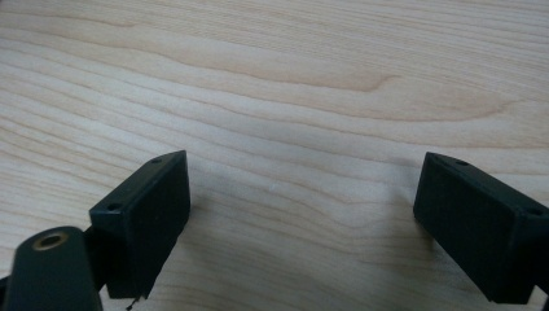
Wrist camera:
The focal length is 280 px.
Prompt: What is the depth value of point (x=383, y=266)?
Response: That's 92 mm.

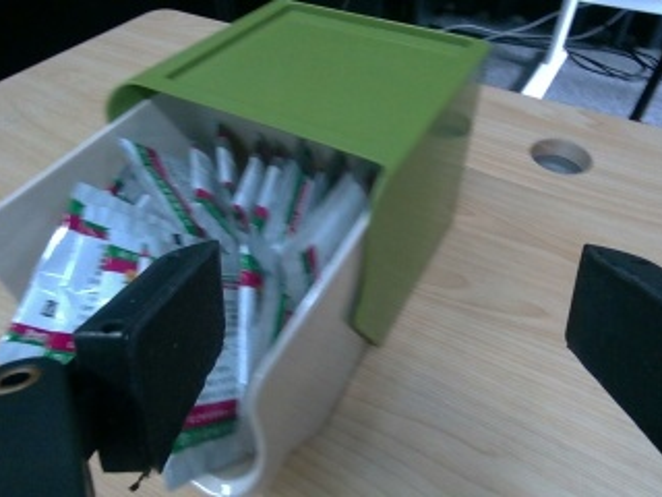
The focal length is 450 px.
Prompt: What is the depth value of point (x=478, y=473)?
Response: That's 210 mm.

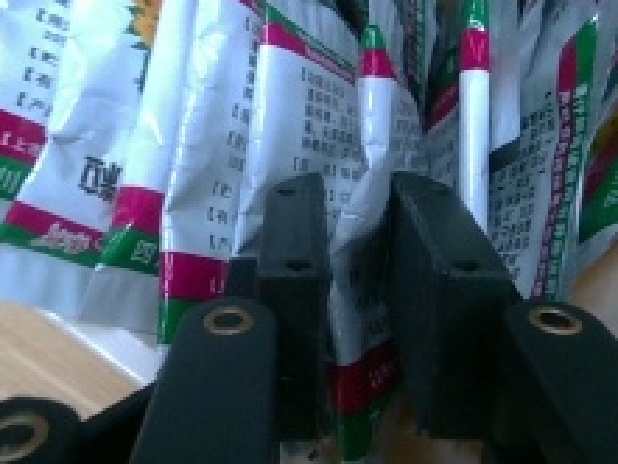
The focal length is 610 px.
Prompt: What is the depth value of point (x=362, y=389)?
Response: That's 94 mm.

